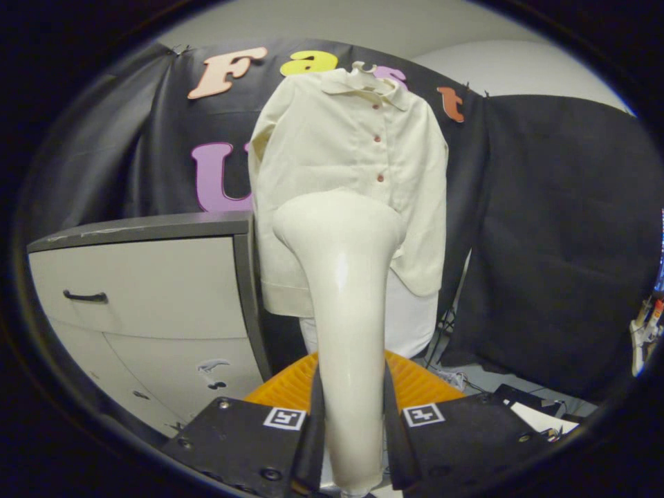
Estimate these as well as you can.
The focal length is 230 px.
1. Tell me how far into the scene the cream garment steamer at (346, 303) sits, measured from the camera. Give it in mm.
109 mm
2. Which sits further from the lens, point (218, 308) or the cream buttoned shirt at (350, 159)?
the cream buttoned shirt at (350, 159)
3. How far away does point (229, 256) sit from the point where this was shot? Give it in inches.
9.0 in
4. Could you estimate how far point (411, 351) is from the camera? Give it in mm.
481 mm
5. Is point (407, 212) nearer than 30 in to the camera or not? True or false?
true
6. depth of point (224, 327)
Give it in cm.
24.9 cm
